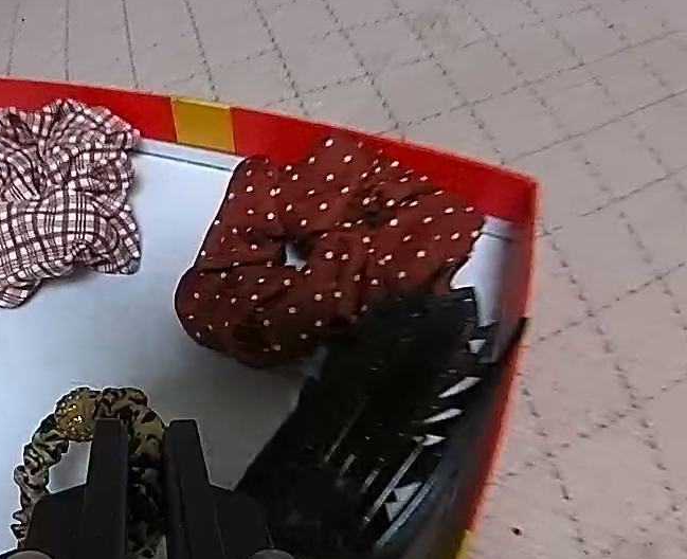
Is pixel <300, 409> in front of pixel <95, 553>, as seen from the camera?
no
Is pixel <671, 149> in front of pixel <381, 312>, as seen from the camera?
no
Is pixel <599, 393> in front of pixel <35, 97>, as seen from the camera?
yes
